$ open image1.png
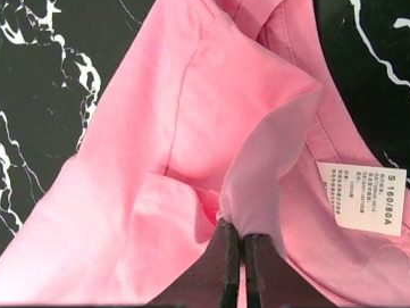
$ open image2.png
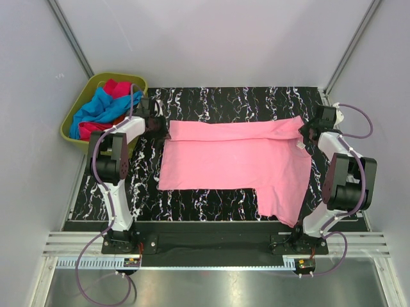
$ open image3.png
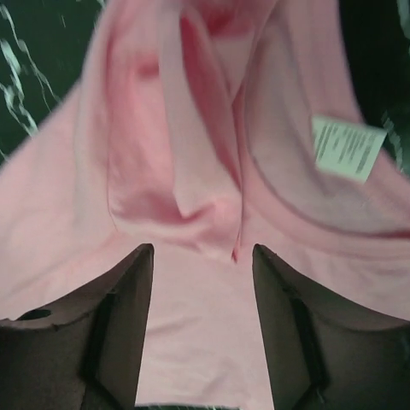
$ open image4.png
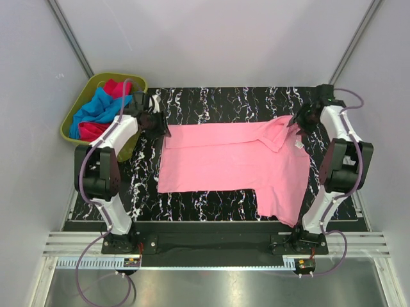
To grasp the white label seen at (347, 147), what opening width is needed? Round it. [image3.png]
About 4 cm.
